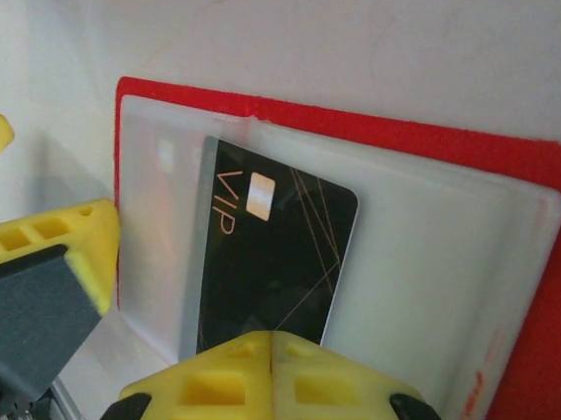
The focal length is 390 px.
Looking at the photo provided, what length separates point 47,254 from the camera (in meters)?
0.112

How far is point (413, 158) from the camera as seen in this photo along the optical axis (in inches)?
3.32

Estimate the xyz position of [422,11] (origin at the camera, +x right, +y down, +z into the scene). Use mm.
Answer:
(29, -40, 80)

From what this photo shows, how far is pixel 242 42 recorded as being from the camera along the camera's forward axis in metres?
0.111

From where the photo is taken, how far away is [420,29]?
8.1cm

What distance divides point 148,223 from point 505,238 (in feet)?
0.400

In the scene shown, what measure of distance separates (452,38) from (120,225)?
142 mm

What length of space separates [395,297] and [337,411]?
3.8cm

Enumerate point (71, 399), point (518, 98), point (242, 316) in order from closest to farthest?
1. point (518, 98)
2. point (242, 316)
3. point (71, 399)

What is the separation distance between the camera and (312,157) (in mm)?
99

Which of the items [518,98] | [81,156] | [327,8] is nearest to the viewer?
[518,98]

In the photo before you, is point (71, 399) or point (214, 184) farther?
point (71, 399)

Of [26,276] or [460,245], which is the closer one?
[460,245]

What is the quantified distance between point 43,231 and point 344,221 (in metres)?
0.099

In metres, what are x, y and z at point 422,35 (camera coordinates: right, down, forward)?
(0.029, -0.036, 0.081)

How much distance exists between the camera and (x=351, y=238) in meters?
0.096

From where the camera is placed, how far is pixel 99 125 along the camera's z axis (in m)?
0.171

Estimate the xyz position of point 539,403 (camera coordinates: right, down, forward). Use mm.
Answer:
(49, 37, 75)

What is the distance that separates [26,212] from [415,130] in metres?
0.264

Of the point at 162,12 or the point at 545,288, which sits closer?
the point at 545,288

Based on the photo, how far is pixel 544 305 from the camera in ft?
0.239

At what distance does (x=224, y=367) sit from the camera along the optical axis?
72mm

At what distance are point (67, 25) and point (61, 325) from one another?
13.9 centimetres
